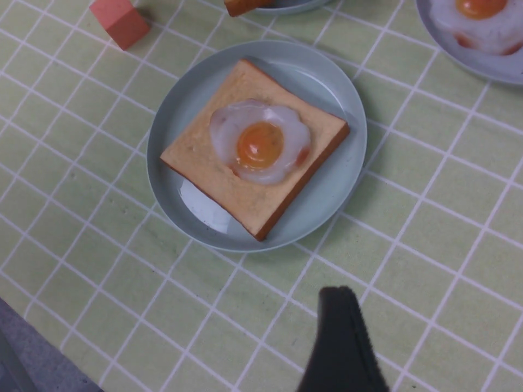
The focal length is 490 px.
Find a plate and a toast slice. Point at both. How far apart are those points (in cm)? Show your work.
Plate: at (302, 69), depth: about 43.0 cm
Toast slice: at (256, 203), depth: about 39.2 cm
Offset across the image: about 12.3 cm
Depth offset = 43.0 - 39.2 = 3.8 cm
Total distance = sqrt(offset across the image^2 + depth offset^2) = sqrt(12.3^2 + 3.8^2) = 12.9 cm
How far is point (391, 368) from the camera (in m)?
0.350
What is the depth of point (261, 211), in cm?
38.8
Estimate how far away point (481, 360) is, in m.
0.338
